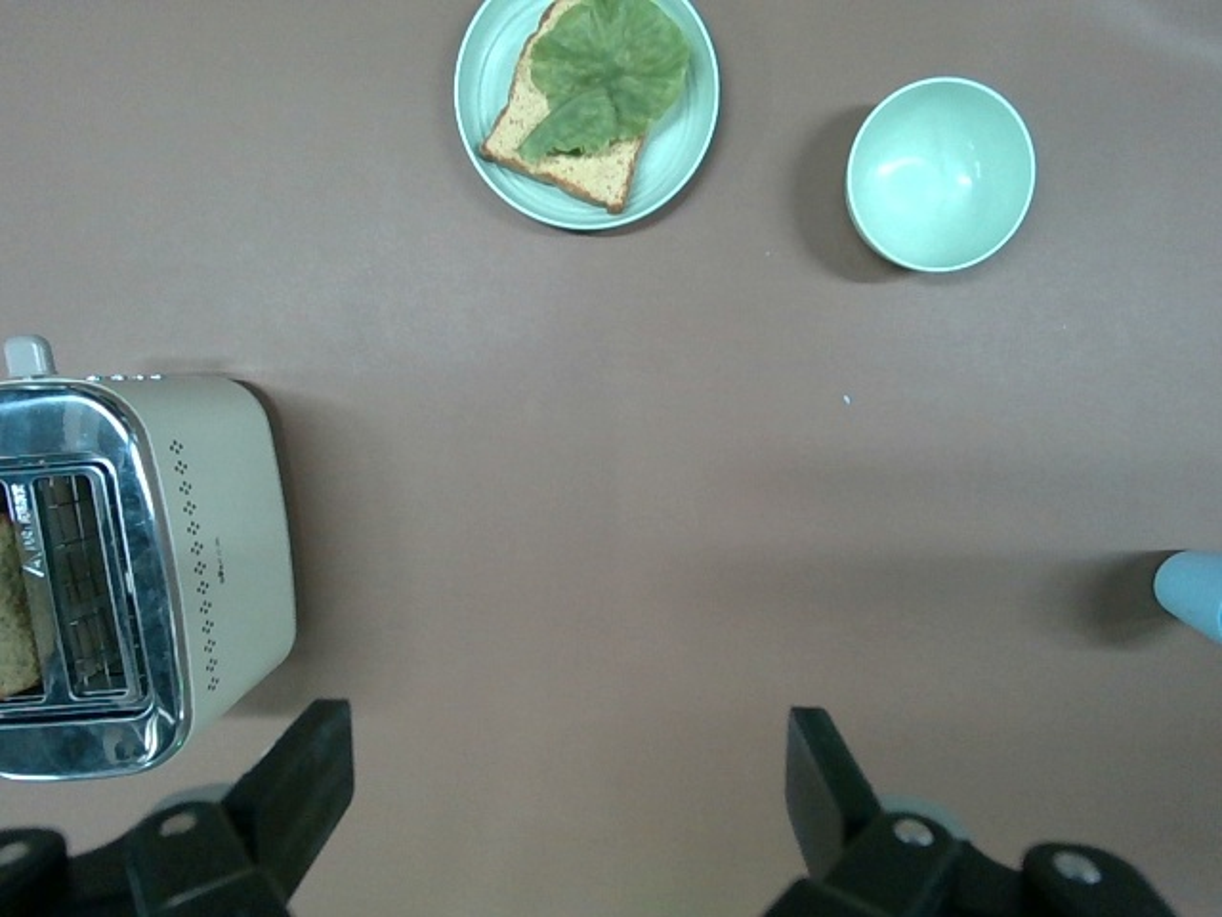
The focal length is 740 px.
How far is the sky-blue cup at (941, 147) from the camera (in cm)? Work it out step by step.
True size ≈ 13.5 cm
Endpoints: (941, 77), (941, 270)
Size in pixels = 270 - 77 = 193 px
Distance = focal length * true size / size in pixels = 740 * 13.5 / 193 = 51.8 cm
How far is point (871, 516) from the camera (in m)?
0.612
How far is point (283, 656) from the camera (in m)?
0.601
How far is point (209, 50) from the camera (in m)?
0.571
